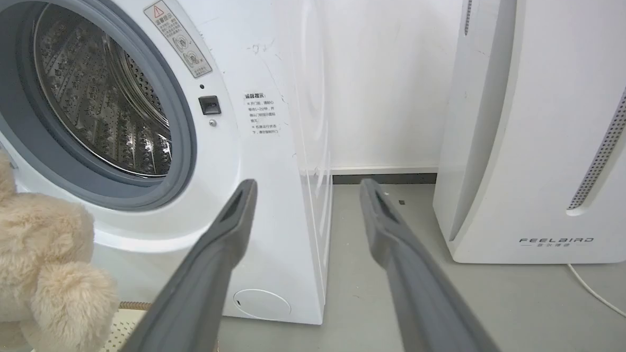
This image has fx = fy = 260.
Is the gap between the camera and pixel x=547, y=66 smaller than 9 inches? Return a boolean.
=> False
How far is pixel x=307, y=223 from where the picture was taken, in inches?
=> 14.5 inches.
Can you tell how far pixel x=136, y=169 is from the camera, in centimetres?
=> 50.0 centimetres.
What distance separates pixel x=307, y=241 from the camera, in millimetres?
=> 387 millimetres.
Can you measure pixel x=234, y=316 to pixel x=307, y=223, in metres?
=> 0.339 metres.
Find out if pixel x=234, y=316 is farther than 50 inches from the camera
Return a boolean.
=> False
